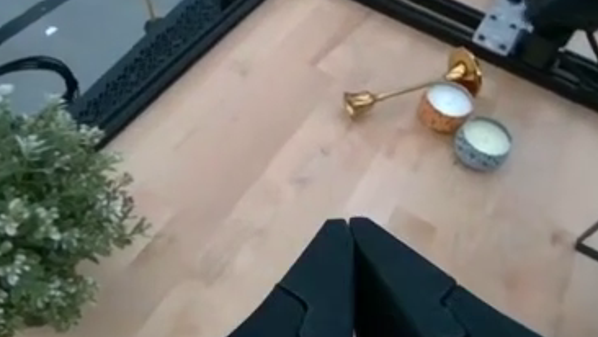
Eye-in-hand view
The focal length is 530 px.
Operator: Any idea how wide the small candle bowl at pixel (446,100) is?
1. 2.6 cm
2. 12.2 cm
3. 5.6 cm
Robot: 3. 5.6 cm
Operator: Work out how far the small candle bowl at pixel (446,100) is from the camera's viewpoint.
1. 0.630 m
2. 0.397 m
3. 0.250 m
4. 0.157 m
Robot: 1. 0.630 m
